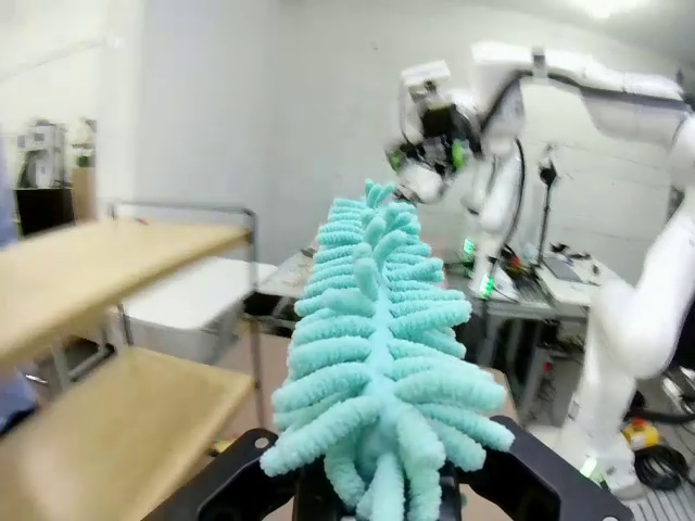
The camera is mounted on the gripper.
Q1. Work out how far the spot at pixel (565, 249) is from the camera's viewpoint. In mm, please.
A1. 2428 mm

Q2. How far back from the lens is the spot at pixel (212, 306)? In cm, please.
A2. 103.8 cm

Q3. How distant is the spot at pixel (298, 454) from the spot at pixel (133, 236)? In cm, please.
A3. 33.7 cm

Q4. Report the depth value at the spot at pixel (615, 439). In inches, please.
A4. 22.4 in

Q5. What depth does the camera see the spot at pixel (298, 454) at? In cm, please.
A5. 7.6 cm

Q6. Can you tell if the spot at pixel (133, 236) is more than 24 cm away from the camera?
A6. yes

